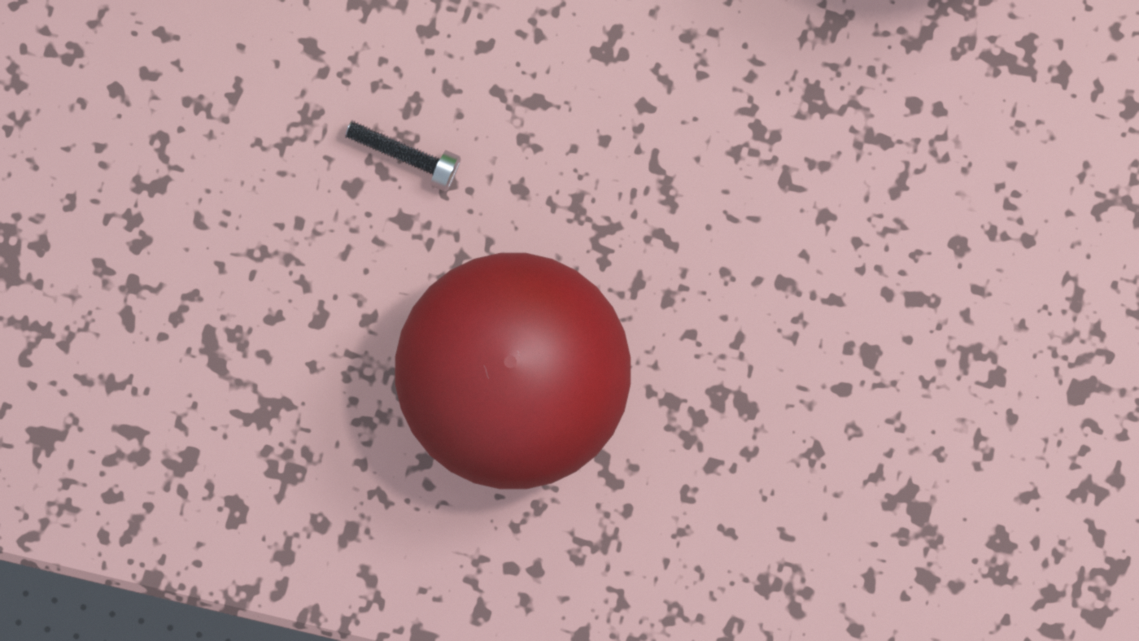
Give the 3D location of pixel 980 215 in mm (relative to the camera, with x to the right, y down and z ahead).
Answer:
(101, -26, 1103)

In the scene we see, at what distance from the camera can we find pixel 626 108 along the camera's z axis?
110.6 cm

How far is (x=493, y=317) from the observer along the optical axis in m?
1.047

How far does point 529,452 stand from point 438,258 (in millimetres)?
73

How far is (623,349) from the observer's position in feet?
3.488

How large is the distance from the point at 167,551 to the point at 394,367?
0.235 ft

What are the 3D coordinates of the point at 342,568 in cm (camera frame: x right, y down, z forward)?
(-5.5, 6.1, 109.7)

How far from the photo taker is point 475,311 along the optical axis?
1.049m

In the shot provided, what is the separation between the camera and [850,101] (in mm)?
1106

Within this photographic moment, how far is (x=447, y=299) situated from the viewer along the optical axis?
1.055 metres

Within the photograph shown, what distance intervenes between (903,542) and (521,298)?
0.119 m

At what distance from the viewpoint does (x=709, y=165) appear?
1.105 meters

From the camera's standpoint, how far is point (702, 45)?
3.634 ft

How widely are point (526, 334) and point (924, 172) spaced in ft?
0.396

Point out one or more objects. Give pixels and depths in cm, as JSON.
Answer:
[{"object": "ball", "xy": [512, 371], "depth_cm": 104.4}]
